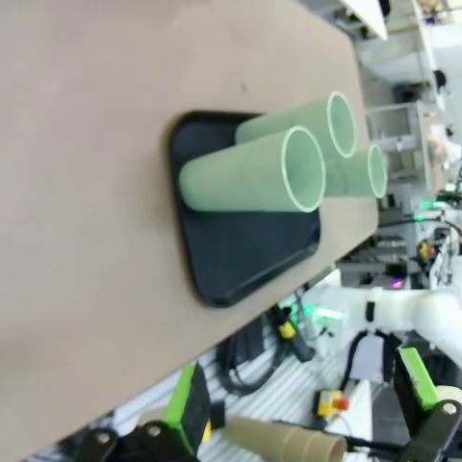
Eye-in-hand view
**If I'm looking through this camera, how far away is the cup seen at (273,172), in inches? Digits only.**
12.6

**Before the grasp: does the cup seen at (273,172) fit within a 1.8 in grip aperture? Return a boolean.**
false

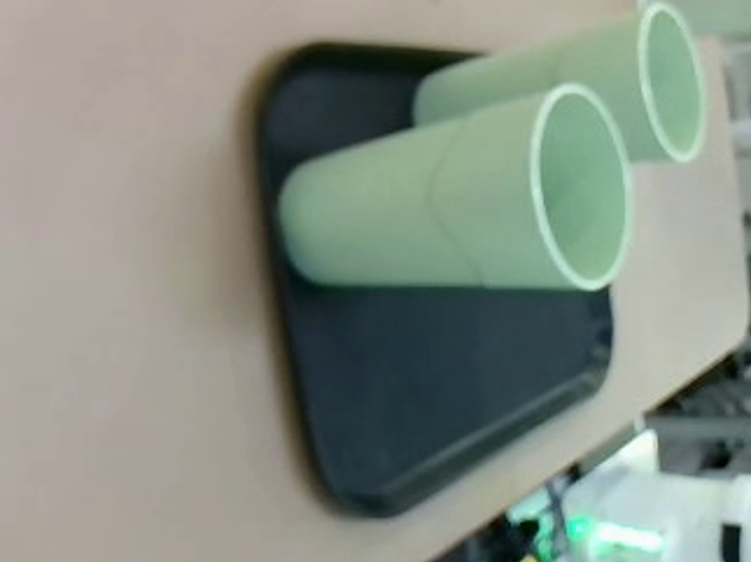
**If I'm looking through this camera, how far away is the cup seen at (504,197), in inches? Digits only.**
12.8

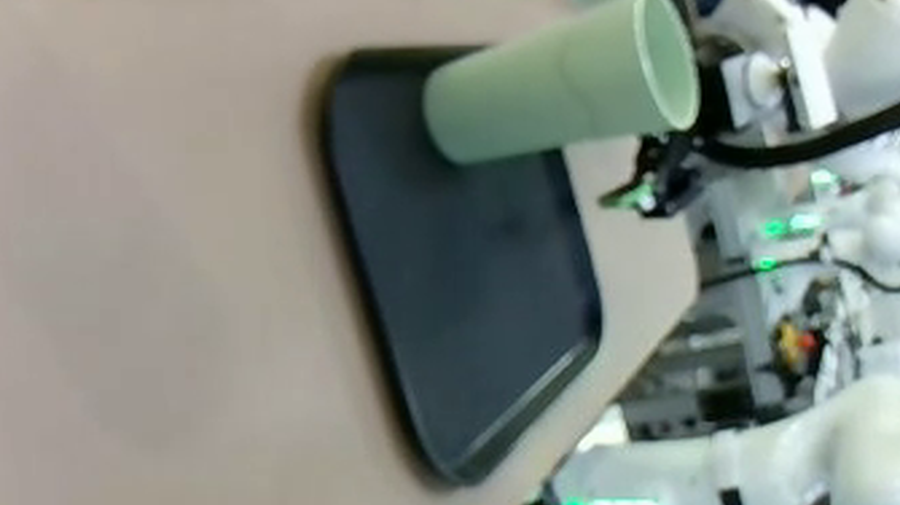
**If I'm looking through this camera, how far away is the cup seen at (611,73), in inches? Digits only.**
21.7

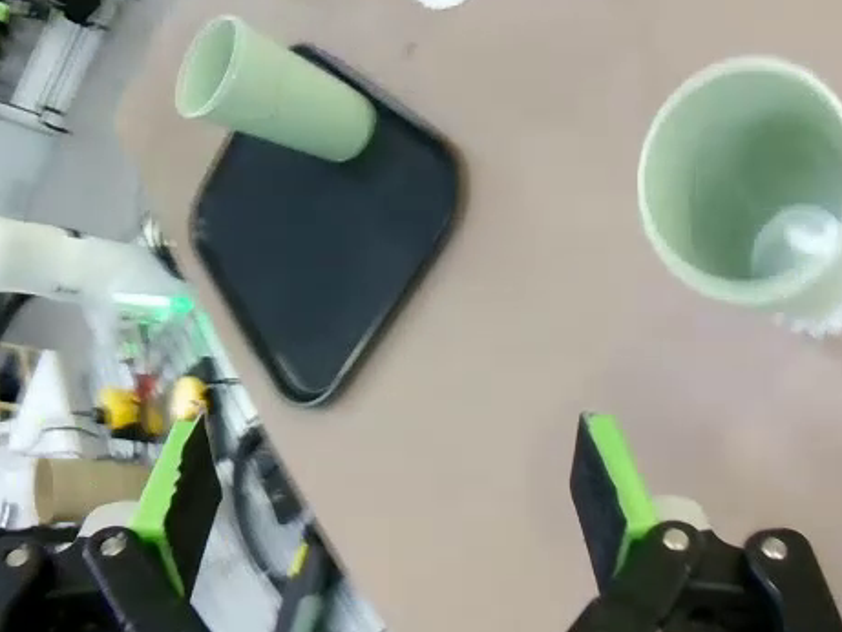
**If I'm looking through this camera, how far away is the cup seen at (242,83), in inches? Digits only.**
18.9

